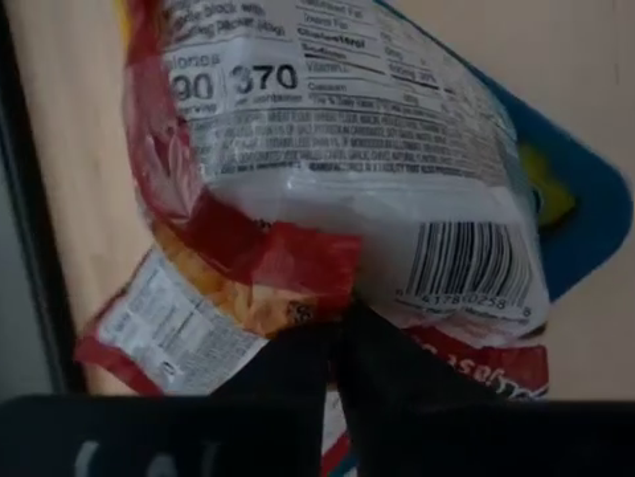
red-and-white noodle packet position in the image:
(x=335, y=146)
deeper of the spot at (x=467, y=387) and the spot at (x=273, y=145):
the spot at (x=273, y=145)
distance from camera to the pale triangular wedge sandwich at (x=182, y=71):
not in frame
